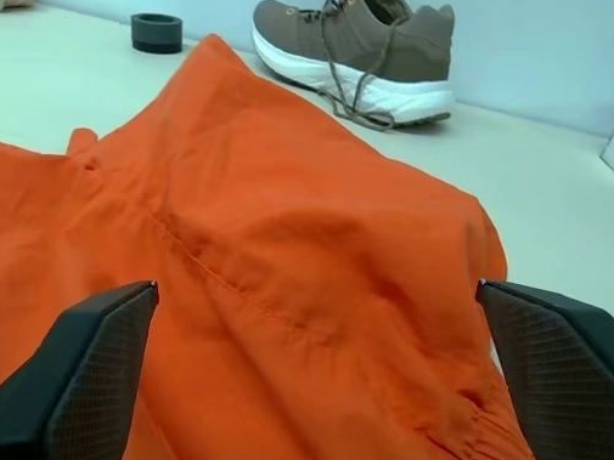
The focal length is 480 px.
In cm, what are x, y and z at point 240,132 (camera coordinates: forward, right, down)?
(24.3, -3.4, -4.9)

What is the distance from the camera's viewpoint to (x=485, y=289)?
10.6cm

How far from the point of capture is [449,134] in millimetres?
504

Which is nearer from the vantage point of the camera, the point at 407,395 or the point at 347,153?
the point at 407,395

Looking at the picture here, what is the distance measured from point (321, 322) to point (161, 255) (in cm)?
7.2

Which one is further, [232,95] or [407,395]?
[232,95]

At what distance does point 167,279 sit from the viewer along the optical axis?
0.18 meters

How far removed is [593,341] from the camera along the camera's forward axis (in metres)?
0.07

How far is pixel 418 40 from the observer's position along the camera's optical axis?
472 mm

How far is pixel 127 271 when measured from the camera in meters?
0.18

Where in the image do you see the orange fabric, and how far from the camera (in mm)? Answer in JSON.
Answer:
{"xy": [287, 287], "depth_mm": 160}

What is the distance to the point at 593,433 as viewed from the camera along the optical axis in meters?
0.07

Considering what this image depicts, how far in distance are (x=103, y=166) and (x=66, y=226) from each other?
0.05 m

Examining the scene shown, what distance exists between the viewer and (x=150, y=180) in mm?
222

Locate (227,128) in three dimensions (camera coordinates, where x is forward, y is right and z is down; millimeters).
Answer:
(244, -40, -52)

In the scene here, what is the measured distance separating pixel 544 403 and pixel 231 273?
0.361ft

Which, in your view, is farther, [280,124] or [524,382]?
[280,124]

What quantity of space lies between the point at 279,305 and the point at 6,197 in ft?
0.51
